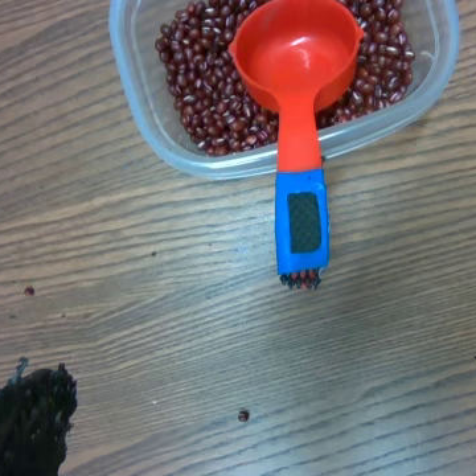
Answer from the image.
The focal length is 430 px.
Input: Tell me how to nudge the arm so it's aiming right at the scoop at <296, 40>. Use a full sentence.
Output: The lateral and vertical move bringing the gripper in line with the scoop at <296, 40> is 5 mm to the right and 71 mm up.
Input: Check: the bowl at <440, 28> lies to the left of the end effector? (yes/no)
Output: no
Input: tell me up or down in the wrist image to point at the bowl at <440, 28>
Use a full sentence.
Output: To line up on the bowl at <440, 28>, the camera view shows the gripper should go up.
